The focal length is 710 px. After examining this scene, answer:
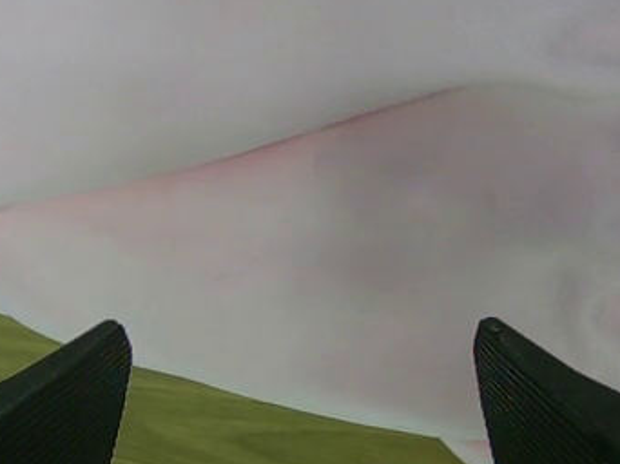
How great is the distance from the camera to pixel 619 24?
186 millimetres

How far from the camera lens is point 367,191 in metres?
0.221

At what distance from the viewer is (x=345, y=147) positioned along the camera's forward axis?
0.218 m

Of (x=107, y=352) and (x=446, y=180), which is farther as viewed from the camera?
(x=446, y=180)

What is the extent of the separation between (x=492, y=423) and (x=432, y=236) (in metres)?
0.093

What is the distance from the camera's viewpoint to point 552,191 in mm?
206

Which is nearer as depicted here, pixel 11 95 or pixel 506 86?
pixel 506 86

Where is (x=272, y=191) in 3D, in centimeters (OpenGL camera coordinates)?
(-1.2, 1.3, -23.0)

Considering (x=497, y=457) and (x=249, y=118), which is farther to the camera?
(x=249, y=118)

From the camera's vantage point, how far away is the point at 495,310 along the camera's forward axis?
0.223 m

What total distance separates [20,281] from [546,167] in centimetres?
19.2

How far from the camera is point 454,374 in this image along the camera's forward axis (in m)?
0.234

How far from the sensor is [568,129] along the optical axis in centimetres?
19.9

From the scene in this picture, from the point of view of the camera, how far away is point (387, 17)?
0.662ft

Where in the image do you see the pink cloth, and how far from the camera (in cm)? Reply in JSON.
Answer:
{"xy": [287, 75], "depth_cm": 21.5}

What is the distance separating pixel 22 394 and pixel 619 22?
168mm

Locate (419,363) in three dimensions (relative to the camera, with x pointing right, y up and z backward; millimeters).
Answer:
(37, -44, -236)

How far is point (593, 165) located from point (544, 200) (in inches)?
0.66
